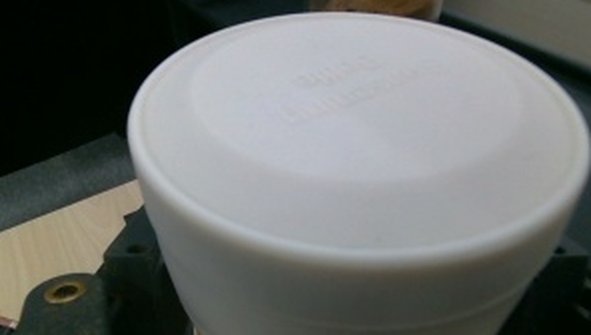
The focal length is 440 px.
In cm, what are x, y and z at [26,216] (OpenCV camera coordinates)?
(-85.6, 15.6, 135.1)

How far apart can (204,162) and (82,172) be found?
1649 mm

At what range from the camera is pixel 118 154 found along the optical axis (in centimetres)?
160.0

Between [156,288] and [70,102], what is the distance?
1.40 meters

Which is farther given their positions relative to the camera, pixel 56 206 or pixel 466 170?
pixel 56 206

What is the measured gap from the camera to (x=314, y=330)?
0.180 ft

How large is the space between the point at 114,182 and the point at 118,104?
28.4 cm

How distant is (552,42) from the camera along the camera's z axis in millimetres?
1435

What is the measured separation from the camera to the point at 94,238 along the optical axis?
1.741 feet

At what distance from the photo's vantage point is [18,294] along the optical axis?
469mm

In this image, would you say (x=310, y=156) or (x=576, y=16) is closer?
(x=310, y=156)

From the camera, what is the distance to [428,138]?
61mm

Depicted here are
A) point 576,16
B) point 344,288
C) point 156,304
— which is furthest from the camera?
point 576,16

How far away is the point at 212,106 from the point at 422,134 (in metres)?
0.03

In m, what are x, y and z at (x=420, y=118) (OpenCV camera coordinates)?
(0.018, -0.007, 0.064)

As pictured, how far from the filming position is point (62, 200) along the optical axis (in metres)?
1.42

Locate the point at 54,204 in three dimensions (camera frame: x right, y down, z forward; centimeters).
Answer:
(-79.8, 12.3, 141.2)

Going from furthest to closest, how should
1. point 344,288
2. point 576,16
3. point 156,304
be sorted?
point 576,16 > point 156,304 > point 344,288

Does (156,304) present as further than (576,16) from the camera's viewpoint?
No

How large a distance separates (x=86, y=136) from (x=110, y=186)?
0.20 metres

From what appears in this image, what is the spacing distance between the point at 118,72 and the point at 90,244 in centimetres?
93.6

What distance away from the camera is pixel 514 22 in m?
1.50

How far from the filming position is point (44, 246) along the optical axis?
52.1cm
